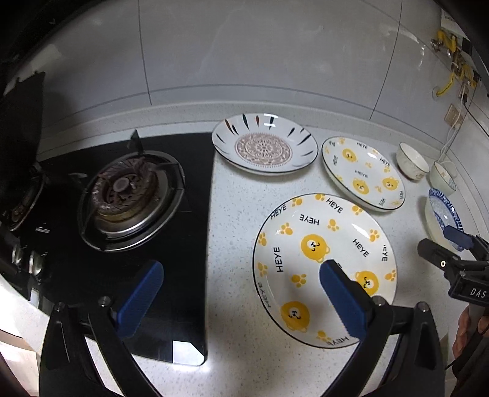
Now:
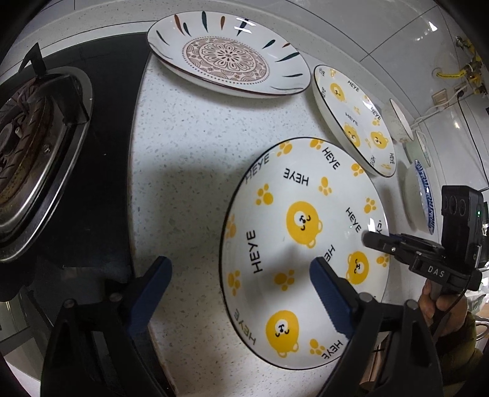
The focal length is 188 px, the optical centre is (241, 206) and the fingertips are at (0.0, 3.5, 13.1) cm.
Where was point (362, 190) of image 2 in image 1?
[364, 224]
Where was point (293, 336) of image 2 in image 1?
[304, 322]
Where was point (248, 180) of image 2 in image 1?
[273, 217]
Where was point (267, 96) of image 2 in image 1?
[289, 172]
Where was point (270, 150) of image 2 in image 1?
[286, 202]
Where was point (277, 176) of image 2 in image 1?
[294, 218]
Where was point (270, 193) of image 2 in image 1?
[290, 228]
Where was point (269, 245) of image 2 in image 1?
[288, 257]
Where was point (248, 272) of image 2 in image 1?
[273, 269]
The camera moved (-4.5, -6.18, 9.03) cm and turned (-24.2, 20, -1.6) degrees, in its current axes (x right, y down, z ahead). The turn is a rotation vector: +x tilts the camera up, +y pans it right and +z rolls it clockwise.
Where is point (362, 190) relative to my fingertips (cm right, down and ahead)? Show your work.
Same point in image 1: (364, 224)
Lens distortion: significant, but it mostly cancels in the depth
Without the rotation = (364, 224) rotated by (24.2, -20, 1.6) degrees = (288, 147)
Shift in x = 288 - 362 = -74 px
Pixels from centre = 288 - 241 = 47 px
Depth = (focal length · move right - pixels from centre · move ahead) / shift = (188 · (-4.5) - 47 · 9.03) / (-74) = (-846 - 424.41) / (-74) = -1270.41 / (-74) = 17.2 cm
Right of the camera ≈ 12.9 cm
Down from the camera ≈ -1.7 cm
From the fingertips = (right, down, depth) - fingertips = (12.9, -1.7, 17.2) - (0.0, 3.5, 13.1) = (12.9, -5.2, 4.1) cm
Between the fingers? no
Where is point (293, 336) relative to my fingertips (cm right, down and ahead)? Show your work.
Same point in image 1: (304, 322)
Lens distortion: significant, but it mostly cancels in the depth
Without the rotation = (304, 322) rotated by (24.2, -20, 1.6) degrees = (230, 228)
Shift in y = 228 - 336 = -108 px
Pixels from centre = 228 - 206 = 22 px
Depth = (focal length · move down - pixels from centre · move ahead) / shift = (188 · (-6.18) - 22 · 9.03) / (-108) = (-1161.84 - 198.66) / (-108) = -1360.5 / (-108) = 12.6 cm
Right of the camera ≈ 4.4 cm
Down from the camera ≈ 11.0 cm
From the fingertips = (right, down, depth) - fingertips = (4.4, 11.0, 12.6) - (0.0, 3.5, 13.1) = (4.4, 7.5, -0.5) cm
Between the fingers? no
